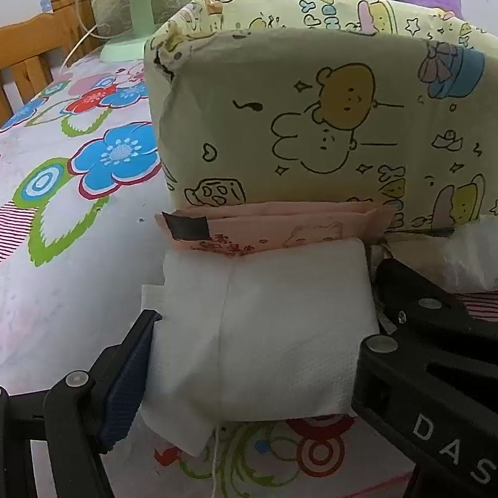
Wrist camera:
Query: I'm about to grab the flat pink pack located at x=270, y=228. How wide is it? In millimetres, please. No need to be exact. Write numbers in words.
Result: Eighteen millimetres.
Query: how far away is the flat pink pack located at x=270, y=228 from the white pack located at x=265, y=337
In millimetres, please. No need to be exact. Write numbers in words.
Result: Forty-three millimetres.
